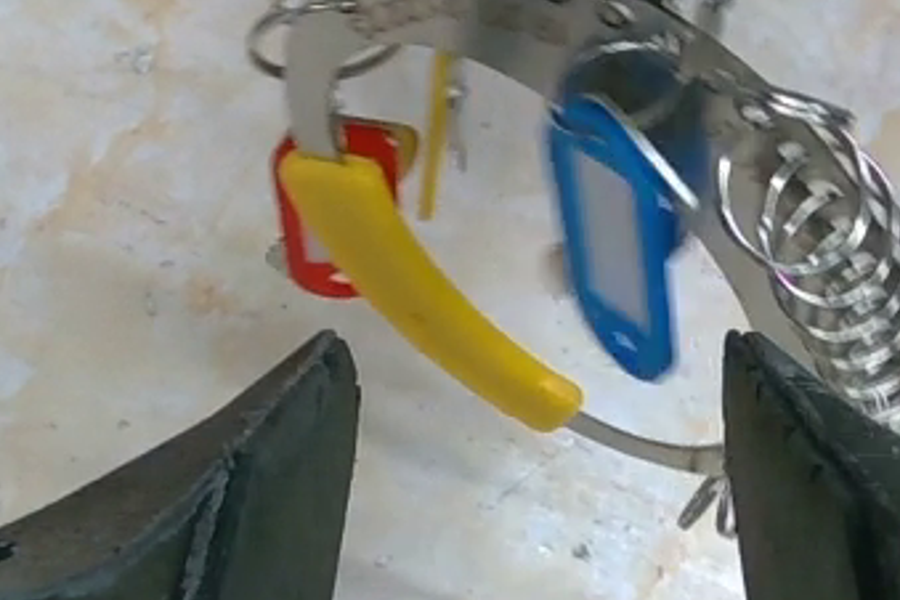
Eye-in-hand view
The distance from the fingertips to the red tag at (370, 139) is 46 mm.
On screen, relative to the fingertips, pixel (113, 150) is higher.
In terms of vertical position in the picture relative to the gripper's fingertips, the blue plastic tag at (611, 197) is further up.
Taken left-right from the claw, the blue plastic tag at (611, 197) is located 9 mm to the right.
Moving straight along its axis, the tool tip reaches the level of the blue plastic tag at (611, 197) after 12 mm.
